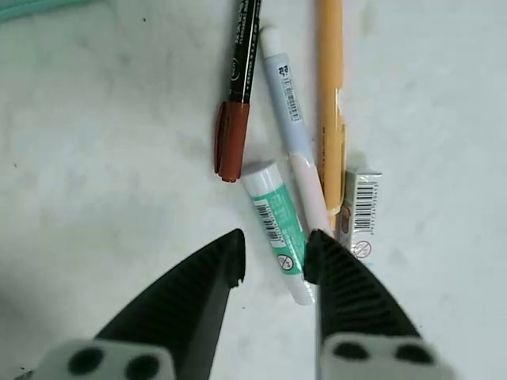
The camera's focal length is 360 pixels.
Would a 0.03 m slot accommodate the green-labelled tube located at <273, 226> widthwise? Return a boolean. True
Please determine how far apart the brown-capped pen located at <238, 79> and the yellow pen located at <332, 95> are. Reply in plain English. ~0.051 m
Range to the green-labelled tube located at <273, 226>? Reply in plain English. 0.188 m or so.
